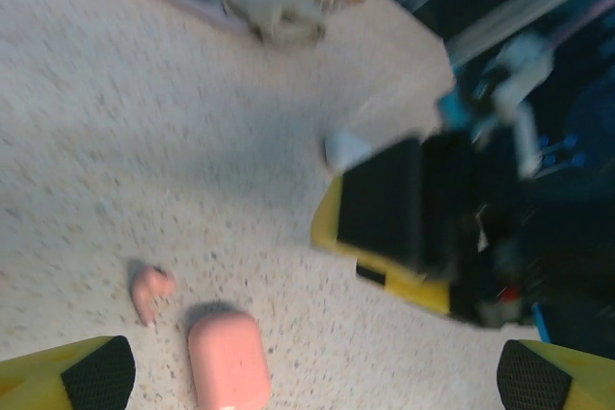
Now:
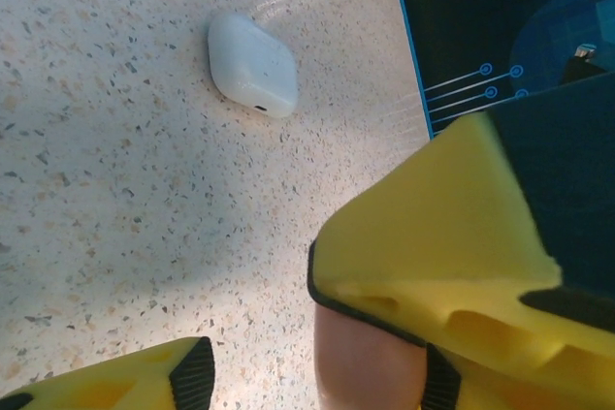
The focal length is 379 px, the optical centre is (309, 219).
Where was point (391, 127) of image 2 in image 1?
hidden
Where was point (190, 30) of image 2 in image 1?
[316, 140]
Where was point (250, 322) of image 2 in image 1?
[347, 287]
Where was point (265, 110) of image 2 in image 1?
hidden
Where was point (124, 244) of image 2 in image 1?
[290, 234]
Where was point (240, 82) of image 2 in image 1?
[341, 163]
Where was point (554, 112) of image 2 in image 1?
moved
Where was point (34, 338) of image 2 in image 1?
[261, 262]
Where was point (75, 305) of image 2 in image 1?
[274, 254]
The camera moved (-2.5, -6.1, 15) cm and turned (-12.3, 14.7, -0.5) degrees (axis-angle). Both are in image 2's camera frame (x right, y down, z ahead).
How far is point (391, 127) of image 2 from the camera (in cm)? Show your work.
Same point in image 1: hidden, so can't triangulate
Estimated depth ~ 41.8 cm
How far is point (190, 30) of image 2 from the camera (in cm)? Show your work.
Same point in image 1: (316, 140)
Lens distortion: small
With the camera's turn undone = (316, 140) rotated by (12.3, -14.7, 0.5) degrees = (215, 45)
Shift in x = 215 - 190 = 25 px
Pixels from centre = 215 - 309 = -94 px
Depth = (focal length * move right - pixels from centre * move ahead) / shift = (379 * (-2.5) - (-94) * 15) / 25 = (-947.5 - (-1410)) / 25 = 462.5 / 25 = 18.5 cm
